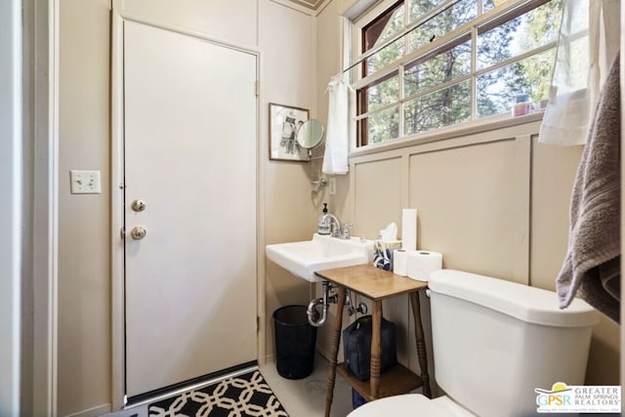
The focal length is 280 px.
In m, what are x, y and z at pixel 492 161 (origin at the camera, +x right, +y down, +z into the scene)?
(0.67, -0.17, 1.03)

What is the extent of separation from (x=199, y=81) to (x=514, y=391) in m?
1.90

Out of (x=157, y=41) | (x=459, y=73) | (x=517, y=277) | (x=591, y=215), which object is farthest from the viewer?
(x=157, y=41)

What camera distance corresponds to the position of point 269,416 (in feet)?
4.48

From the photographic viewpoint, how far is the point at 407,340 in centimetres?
133

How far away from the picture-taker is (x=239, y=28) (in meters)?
1.71

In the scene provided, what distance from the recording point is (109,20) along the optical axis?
4.52ft

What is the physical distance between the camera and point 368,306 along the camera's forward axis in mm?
1518

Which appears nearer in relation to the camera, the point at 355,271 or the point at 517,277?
the point at 517,277

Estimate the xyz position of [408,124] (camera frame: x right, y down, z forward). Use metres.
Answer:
(0.50, -0.44, 1.44)

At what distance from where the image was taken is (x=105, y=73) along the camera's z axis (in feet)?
4.52

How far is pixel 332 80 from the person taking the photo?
173 centimetres

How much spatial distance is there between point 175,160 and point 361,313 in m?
1.33

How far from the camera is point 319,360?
1.85m

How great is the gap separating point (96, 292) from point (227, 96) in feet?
4.15

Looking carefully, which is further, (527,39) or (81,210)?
(81,210)

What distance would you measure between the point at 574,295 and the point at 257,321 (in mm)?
1662

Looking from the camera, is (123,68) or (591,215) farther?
(123,68)

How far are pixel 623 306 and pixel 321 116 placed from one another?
182 centimetres

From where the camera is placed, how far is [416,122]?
1409 millimetres

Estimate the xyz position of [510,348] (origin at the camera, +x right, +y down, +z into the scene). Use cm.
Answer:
(53, 38, 75)

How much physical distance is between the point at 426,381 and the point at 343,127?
53.9 inches

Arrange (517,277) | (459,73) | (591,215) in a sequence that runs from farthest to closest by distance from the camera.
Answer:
(459,73)
(517,277)
(591,215)
